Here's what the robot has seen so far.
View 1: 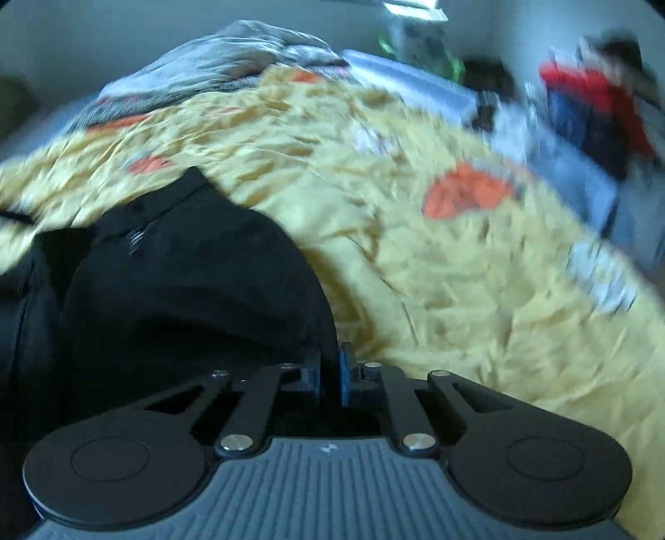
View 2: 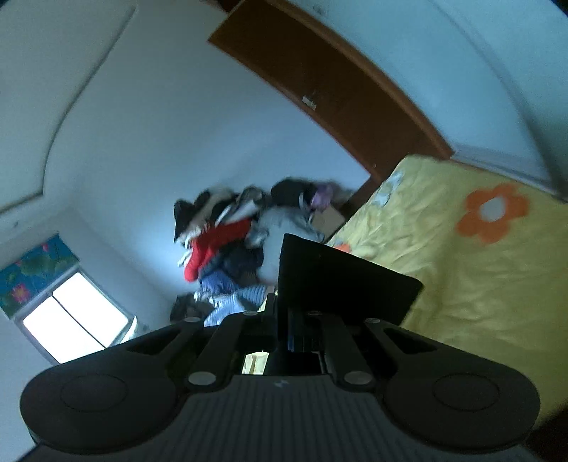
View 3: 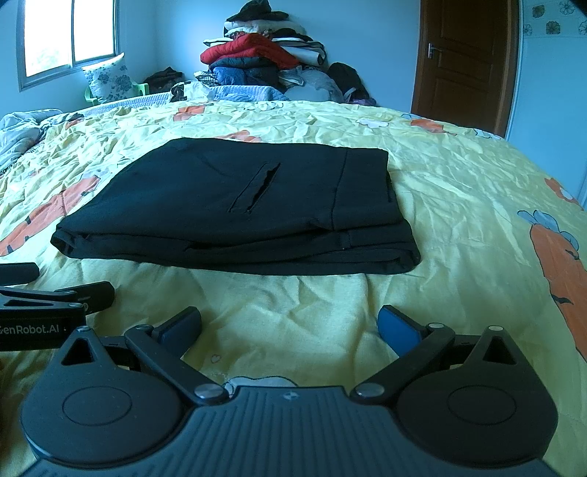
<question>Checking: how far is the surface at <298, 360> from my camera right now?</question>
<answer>12.3 cm.</answer>
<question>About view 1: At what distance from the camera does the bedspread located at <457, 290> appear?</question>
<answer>Depth: 20.8 cm.</answer>
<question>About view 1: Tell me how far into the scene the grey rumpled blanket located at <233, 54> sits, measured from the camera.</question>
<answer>About 69.7 cm from the camera.</answer>
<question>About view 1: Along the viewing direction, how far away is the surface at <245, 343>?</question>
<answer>14.3 cm.</answer>
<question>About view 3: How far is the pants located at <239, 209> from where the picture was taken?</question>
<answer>18.8 cm from the camera.</answer>
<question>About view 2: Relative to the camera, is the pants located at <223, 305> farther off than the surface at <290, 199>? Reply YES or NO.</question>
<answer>NO</answer>
